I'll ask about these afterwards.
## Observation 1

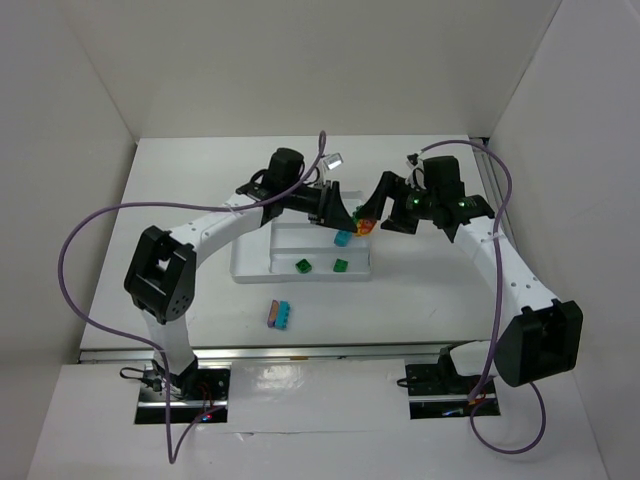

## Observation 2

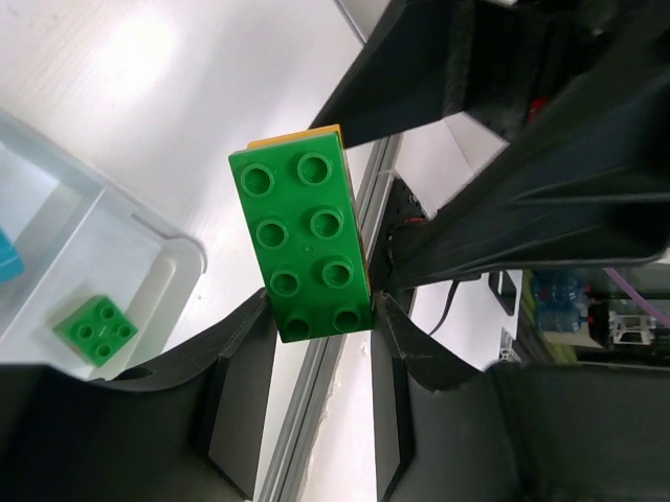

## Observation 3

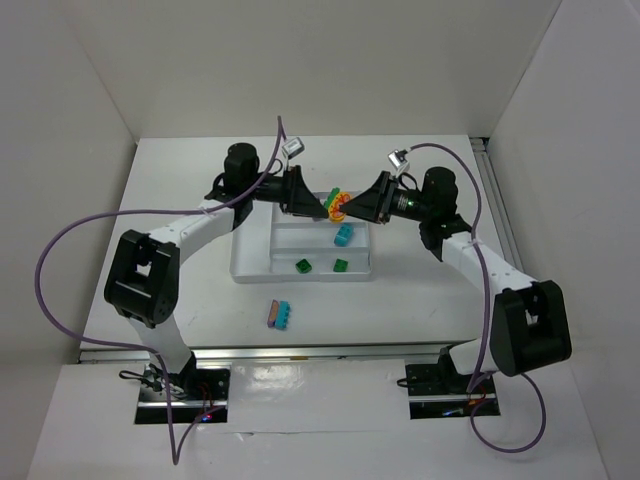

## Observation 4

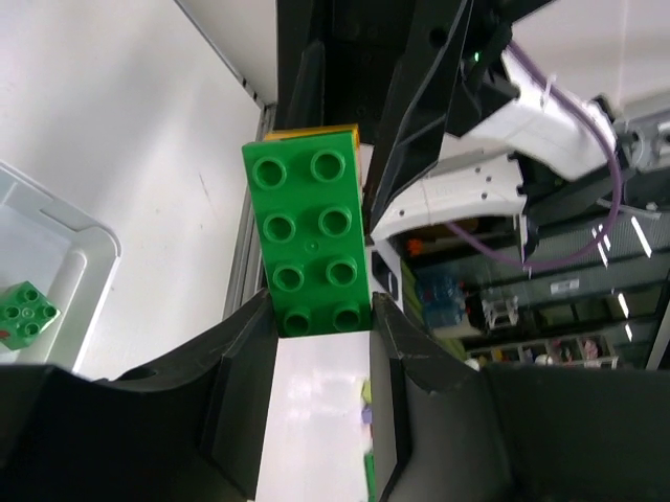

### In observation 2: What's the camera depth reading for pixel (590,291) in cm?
382.7 centimeters

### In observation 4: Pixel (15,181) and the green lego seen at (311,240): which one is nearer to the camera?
The green lego seen at (311,240)

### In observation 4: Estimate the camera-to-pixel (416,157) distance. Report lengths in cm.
20.3 centimeters

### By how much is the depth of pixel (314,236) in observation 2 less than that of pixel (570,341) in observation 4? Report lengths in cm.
451.4 centimeters

